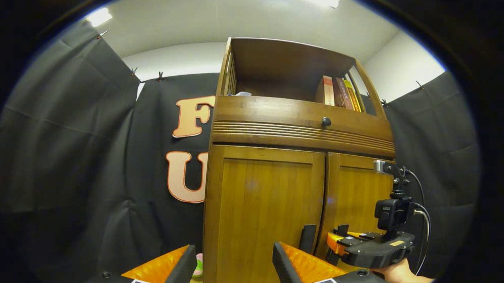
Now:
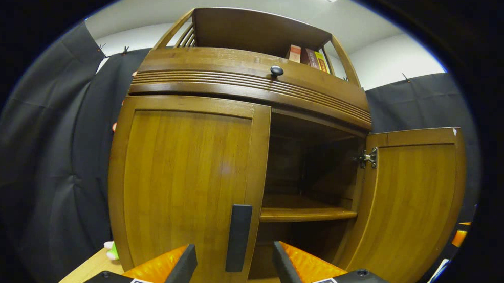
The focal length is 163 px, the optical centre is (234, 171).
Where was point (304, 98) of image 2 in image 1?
[346, 142]
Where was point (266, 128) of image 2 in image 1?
[322, 170]
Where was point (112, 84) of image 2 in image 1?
[156, 112]
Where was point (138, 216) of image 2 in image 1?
[229, 239]
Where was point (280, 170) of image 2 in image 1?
hidden
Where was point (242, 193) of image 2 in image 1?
[307, 217]
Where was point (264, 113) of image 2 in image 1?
[320, 158]
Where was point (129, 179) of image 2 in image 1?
[224, 212]
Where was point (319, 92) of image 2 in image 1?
[356, 133]
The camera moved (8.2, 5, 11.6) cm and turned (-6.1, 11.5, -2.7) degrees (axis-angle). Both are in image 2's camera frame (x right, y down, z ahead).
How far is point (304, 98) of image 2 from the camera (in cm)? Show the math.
Match in image 1: (346, 142)
Lens distortion: too large to triangulate
Depth by eye ≈ 27.5 cm
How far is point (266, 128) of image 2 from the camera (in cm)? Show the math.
Match in image 1: (322, 170)
Lens distortion: too large to triangulate
Depth by eye ≈ 27.1 cm
